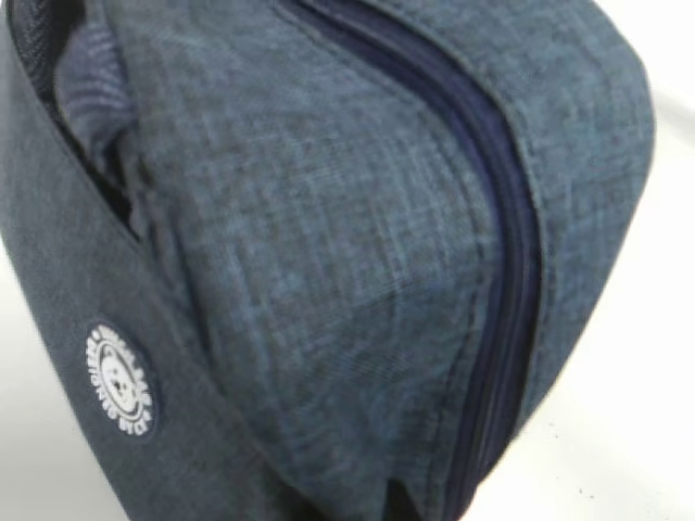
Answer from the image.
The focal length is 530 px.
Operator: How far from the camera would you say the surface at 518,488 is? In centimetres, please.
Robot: Depth: 20.4 cm.
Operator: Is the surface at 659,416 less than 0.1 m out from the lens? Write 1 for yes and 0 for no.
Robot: 0
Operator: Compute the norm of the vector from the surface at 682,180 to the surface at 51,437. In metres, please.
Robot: Somewhere around 0.380 m.
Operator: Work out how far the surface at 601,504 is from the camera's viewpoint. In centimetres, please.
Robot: Roughly 20.7 cm.
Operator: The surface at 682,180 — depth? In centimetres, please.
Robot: It's 35.5 cm away.
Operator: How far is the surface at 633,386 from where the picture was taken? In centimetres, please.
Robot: Maybe 24.4 cm.
